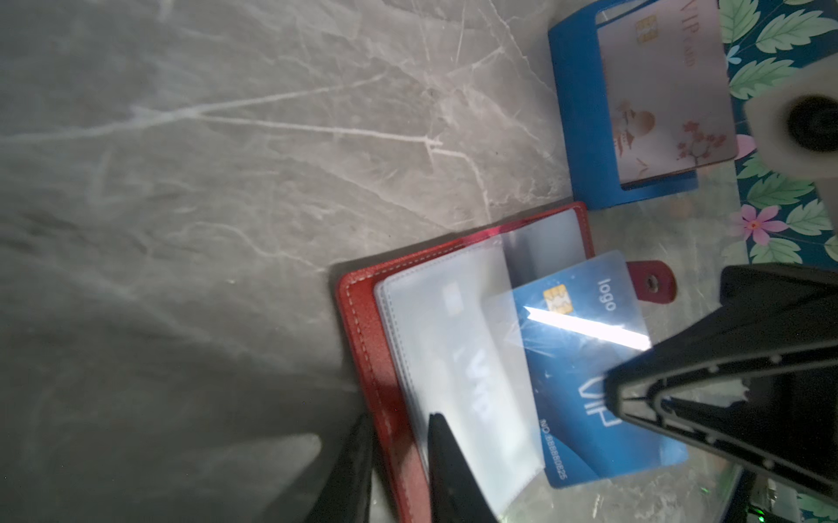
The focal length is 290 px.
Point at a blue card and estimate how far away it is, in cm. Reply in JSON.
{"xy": [576, 435], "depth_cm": 12.2}
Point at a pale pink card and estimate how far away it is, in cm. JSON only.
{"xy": [667, 90], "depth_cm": 16.0}
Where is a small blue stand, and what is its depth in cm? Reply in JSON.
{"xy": [581, 135], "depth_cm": 17.6}
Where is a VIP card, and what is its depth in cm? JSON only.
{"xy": [476, 385], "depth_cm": 11.4}
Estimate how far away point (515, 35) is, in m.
0.160
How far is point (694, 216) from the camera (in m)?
0.306
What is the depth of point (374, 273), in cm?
10.0
